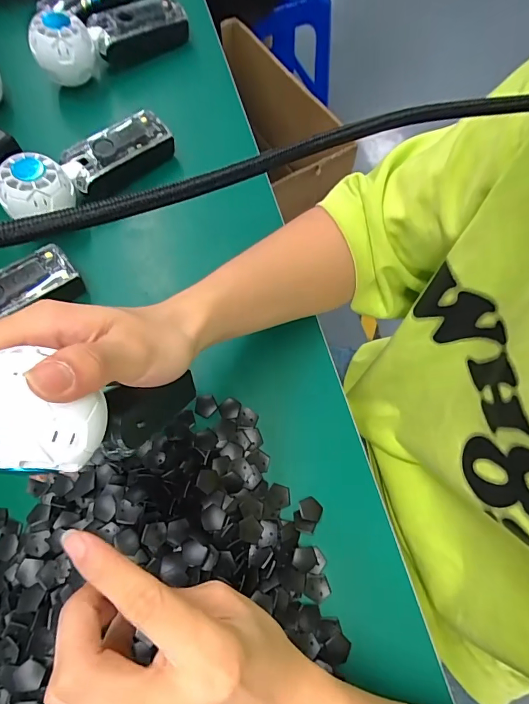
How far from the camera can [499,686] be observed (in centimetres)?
43.1

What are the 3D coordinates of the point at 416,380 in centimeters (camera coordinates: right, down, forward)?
(14.5, 3.0, 40.0)

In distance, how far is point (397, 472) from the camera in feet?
1.584

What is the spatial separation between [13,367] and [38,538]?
0.580ft

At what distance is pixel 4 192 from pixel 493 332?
1.360 feet

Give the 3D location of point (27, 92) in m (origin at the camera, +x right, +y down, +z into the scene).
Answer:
(-0.267, -0.287, 0.484)

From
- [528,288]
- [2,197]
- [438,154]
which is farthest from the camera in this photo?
[2,197]

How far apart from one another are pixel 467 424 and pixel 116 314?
302mm

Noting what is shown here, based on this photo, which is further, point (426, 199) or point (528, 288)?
point (426, 199)

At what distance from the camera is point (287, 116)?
3.684 feet

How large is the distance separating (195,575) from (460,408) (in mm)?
258

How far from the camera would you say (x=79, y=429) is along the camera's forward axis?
0.581ft

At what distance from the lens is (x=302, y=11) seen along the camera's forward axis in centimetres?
112.4

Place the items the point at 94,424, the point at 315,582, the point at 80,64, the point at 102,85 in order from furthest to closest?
the point at 102,85 → the point at 80,64 → the point at 315,582 → the point at 94,424

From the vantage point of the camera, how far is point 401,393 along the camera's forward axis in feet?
1.413

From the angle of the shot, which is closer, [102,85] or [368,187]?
[368,187]

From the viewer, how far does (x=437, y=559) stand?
0.426 m

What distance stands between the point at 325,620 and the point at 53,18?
611 mm

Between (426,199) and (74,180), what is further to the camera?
(74,180)

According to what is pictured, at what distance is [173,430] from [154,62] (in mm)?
448

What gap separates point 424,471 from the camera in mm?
457

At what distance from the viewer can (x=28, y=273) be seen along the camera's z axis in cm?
35.6

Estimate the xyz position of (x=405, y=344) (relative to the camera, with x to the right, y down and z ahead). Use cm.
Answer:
(12.8, -0.4, 38.6)
